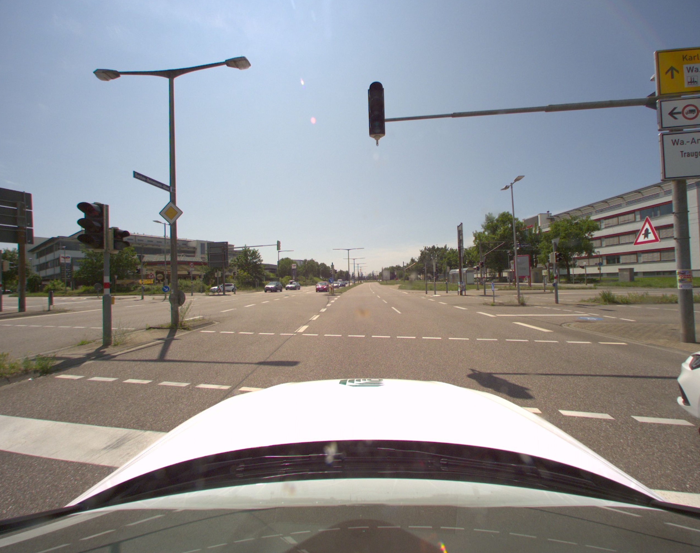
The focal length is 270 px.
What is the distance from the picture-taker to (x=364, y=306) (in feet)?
53.2

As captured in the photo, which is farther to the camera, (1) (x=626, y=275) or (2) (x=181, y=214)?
(1) (x=626, y=275)

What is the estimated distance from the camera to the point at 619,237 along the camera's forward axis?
141ft

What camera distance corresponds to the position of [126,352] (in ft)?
20.4

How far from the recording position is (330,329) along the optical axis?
8.35 metres

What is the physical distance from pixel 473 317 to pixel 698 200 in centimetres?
4710

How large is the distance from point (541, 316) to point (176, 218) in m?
14.1

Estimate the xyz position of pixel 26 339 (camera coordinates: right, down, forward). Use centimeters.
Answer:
(-918, 176, 788)

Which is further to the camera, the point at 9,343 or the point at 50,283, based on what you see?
the point at 50,283

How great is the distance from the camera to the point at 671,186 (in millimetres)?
6089

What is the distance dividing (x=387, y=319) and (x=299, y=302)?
1060 centimetres

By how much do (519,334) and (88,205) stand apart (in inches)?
450

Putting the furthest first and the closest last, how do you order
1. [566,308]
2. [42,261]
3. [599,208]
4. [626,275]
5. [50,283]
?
1. [42,261]
2. [50,283]
3. [599,208]
4. [626,275]
5. [566,308]

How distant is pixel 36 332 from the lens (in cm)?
892

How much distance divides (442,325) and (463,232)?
59.5ft

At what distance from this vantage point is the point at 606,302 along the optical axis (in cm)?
1415

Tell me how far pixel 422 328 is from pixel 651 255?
171 ft

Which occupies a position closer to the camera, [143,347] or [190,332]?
[143,347]

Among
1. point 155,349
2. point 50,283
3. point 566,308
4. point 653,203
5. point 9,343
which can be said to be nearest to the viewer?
point 155,349

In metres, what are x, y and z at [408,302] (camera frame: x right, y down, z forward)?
(4.05, 1.76, 18.46)

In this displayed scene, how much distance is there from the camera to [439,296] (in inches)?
964

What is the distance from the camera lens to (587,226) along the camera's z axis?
122ft

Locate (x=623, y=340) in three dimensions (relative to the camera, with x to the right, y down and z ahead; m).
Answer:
(6.58, 1.53, 6.25)
